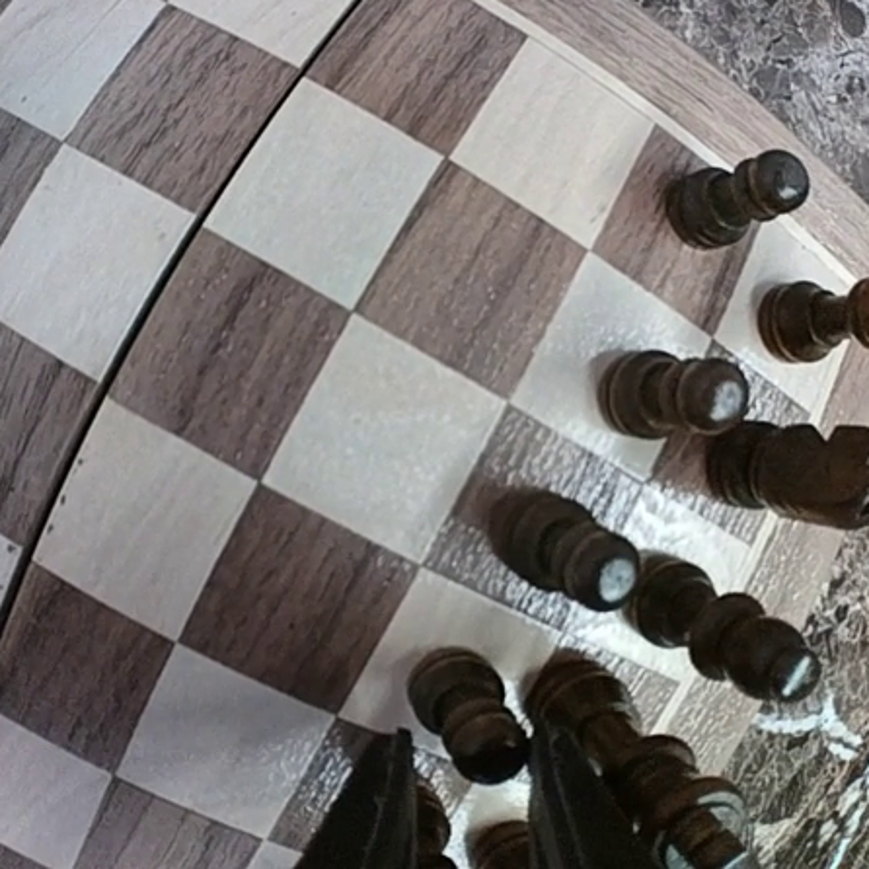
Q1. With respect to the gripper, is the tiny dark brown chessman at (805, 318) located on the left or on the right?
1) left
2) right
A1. 2

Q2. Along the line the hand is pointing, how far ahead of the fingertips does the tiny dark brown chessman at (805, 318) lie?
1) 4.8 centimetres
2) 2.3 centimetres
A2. 1

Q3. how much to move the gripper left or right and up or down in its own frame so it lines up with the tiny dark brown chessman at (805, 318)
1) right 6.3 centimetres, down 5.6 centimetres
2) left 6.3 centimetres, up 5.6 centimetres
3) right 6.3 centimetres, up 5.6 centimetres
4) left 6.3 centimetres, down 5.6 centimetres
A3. 3

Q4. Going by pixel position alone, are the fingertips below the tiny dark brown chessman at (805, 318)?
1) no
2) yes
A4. 2

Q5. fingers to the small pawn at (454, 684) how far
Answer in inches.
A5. 0.5 inches.

